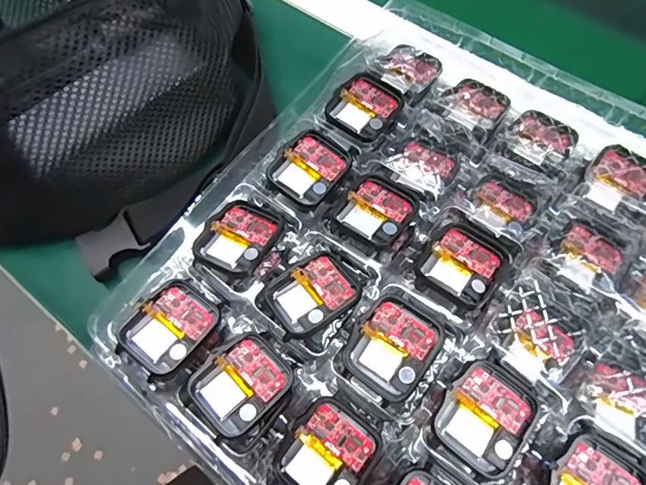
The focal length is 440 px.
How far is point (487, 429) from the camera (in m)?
0.195
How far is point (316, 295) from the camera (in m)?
0.216
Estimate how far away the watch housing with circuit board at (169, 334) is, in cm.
21.8
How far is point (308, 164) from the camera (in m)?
0.249
